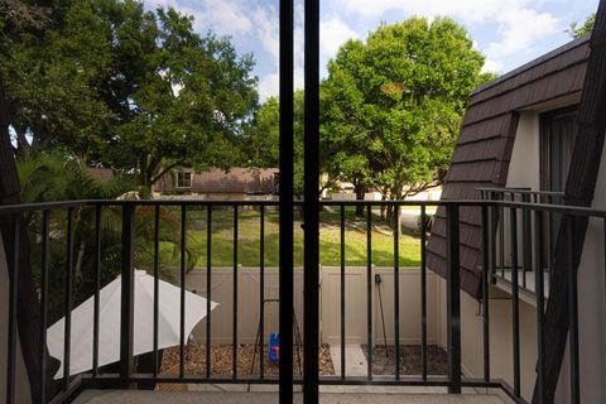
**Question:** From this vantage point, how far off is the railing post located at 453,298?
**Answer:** roughly 278.5 centimeters

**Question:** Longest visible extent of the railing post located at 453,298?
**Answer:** roughly 110.8 centimeters

